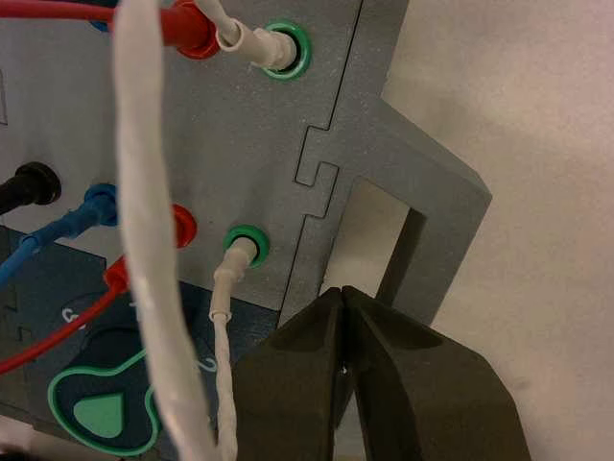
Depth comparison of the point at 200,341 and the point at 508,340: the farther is the point at 508,340.
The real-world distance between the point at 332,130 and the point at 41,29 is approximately 3.2 in.
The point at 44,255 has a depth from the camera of 5.7 in.
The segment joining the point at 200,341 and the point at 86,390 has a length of 1.6 in.
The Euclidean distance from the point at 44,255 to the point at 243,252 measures 3.0 in.
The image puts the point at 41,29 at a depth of 4.3 in.
